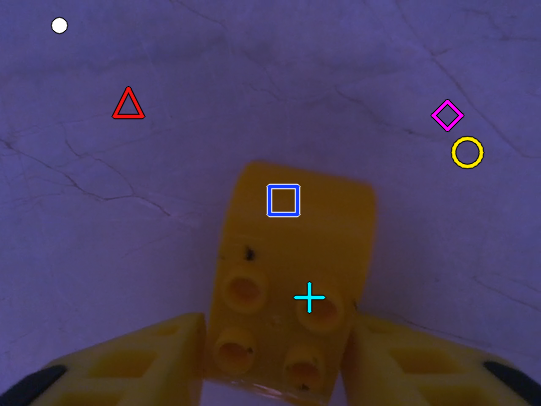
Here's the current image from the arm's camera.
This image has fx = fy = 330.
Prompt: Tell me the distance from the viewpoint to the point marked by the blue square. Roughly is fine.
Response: about 68 millimeters

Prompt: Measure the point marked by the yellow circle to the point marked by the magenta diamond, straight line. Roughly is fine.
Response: about 10 millimeters

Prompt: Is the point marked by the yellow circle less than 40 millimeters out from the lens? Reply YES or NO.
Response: NO

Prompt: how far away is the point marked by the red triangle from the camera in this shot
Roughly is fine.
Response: about 87 millimeters

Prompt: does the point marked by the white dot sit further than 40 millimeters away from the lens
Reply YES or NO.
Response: YES

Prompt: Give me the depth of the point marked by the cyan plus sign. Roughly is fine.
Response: about 66 millimeters

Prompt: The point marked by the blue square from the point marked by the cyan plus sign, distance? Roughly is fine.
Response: about 20 millimeters

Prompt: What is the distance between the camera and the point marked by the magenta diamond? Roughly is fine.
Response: about 75 millimeters

